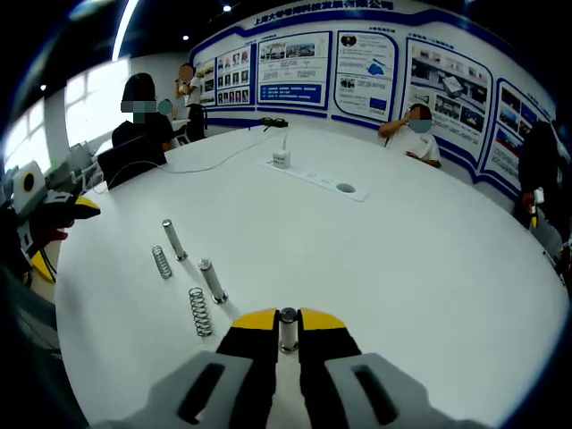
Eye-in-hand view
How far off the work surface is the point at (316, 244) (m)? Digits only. 0.000
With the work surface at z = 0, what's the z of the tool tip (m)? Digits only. 0.049
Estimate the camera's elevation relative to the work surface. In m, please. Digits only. 0.174
